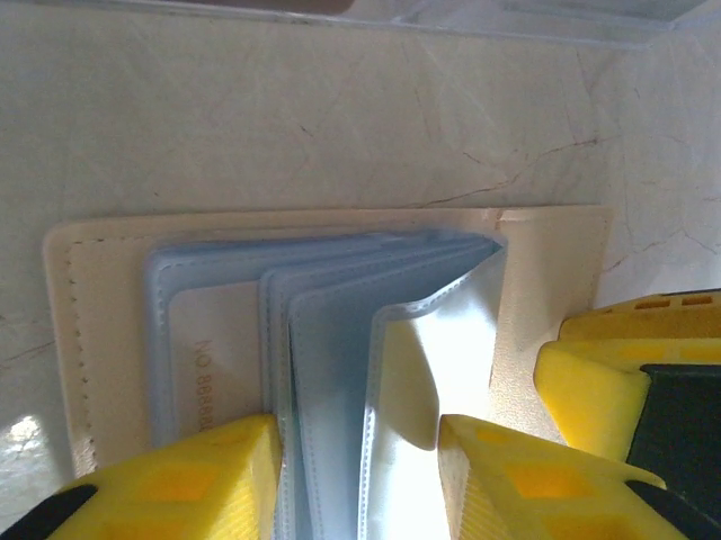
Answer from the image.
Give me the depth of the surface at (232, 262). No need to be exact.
Somewhere near 9 centimetres.
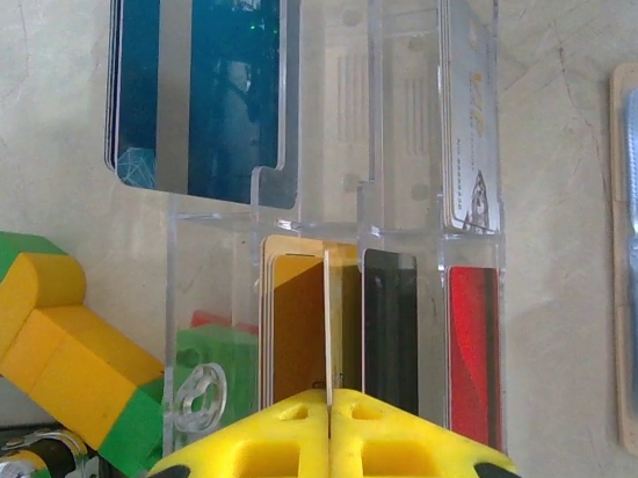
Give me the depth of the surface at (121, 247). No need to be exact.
Somewhere near 22 centimetres.
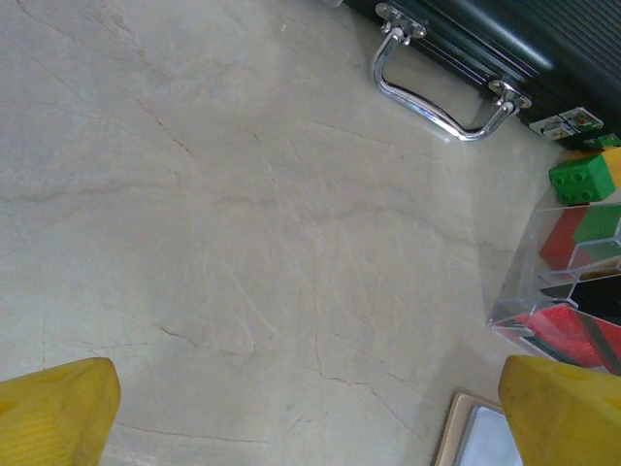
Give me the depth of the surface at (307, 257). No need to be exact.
Somewhere near 24 centimetres.
